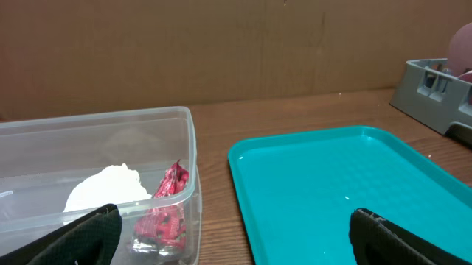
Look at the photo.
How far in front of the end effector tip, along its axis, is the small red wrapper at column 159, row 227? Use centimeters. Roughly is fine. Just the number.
8
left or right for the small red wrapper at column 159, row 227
left
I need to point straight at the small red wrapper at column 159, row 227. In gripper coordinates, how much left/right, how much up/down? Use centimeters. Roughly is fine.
left by 7, down by 9
